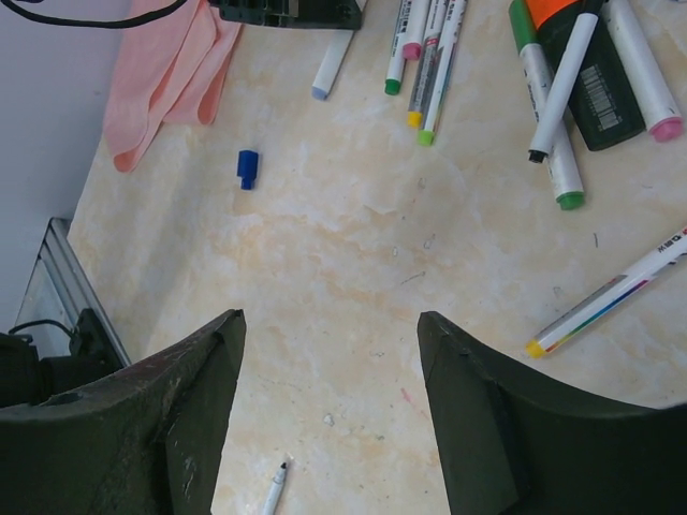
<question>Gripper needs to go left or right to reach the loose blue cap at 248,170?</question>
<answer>For the loose blue cap at 248,170, it's left.</answer>
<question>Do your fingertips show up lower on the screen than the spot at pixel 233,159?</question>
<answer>Yes.</answer>
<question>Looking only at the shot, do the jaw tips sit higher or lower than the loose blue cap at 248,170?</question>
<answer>The jaw tips are lower in the shot.</answer>
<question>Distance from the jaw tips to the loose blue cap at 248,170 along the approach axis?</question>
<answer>The loose blue cap at 248,170: 213 millimeters.</answer>
